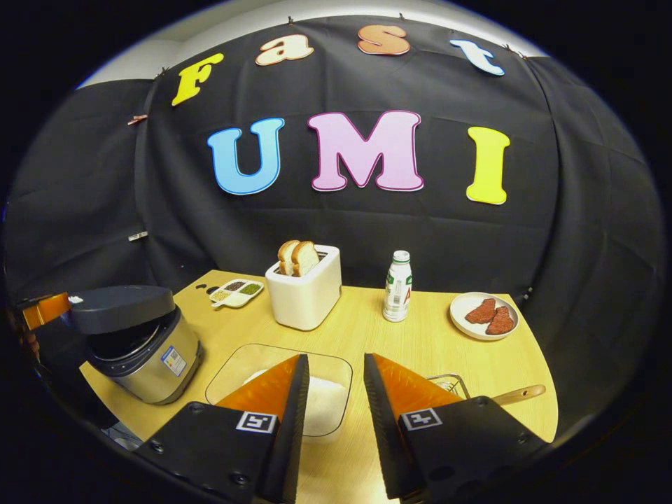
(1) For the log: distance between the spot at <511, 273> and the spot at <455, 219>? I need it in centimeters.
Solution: 39.4 cm.
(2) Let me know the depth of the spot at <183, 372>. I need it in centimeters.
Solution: 29.2 cm.
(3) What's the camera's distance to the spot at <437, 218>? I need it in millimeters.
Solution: 737 mm.
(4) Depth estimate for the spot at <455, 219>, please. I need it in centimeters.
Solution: 72.5 cm.
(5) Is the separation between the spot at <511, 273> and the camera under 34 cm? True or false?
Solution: False.
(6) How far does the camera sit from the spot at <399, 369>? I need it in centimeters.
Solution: 11.5 cm.
